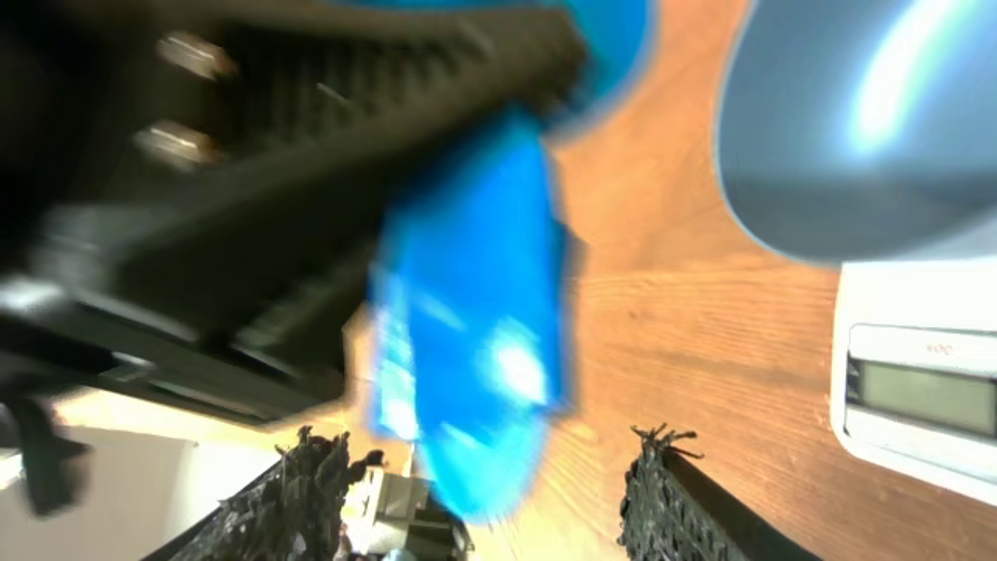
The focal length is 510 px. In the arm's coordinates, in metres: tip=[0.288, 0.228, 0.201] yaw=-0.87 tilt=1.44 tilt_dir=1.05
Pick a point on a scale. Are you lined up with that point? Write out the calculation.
Scale: pixel (915, 314)
Where the gripper would land if lowered vertically: (493, 464)
Gap right in the picture: about -0.005 m (as if seen from straight overhead; perspective puts the point's pixel right of the landing spot)
Gap up in the picture: about 0.095 m
Picture right, in the arm's axes = (cos(yaw), sin(yaw)) = (cos(-0.87), sin(-0.87)) = (0.645, -0.764)
Picture up, in the arm's axes = (-sin(yaw), cos(yaw)) = (0.764, 0.645)
Move = gap right * picture right + gap up * picture up = -0.005 * (0.645, -0.764) + 0.095 * (0.764, 0.645) = (0.069, 0.065) m
Target = tip + move = (0.288, 0.228) + (0.069, 0.065) = (0.357, 0.293) m
Length of the move = sqrt(0.069^2 + 0.065^2) = 0.095 m
Lined up (within 0.02 m)? 0.095 >= 0.02, so no
